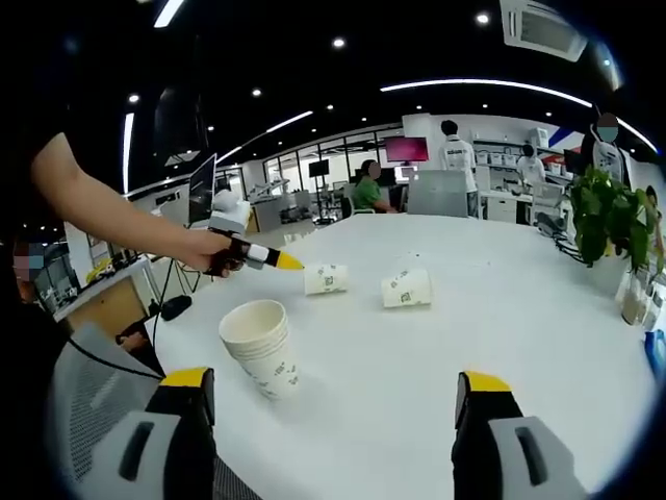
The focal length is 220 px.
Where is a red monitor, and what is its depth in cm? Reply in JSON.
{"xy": [401, 148], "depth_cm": 262.7}
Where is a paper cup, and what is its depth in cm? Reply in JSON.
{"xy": [408, 289], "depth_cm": 33.6}
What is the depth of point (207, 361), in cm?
28.6
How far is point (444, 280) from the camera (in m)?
0.43
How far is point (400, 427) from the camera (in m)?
0.17
